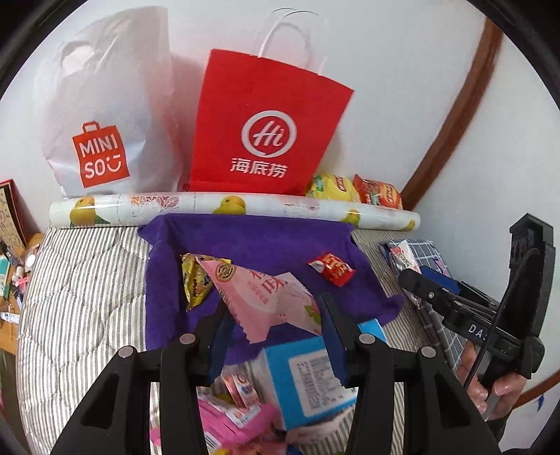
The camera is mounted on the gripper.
Next, the distance between the spot at 118,229 and the pink snack packet seen at 266,298. Give it in cm. Round it. Format: JSON
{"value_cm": 32}
closer to camera: the spot at 126,230 or the pink snack packet seen at 266,298? Format: JSON
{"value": "pink snack packet seen at 266,298"}
how far away is the spot at 114,156 from the spot at 126,230
Give it in cm. Round it. Format: JSON
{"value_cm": 12}
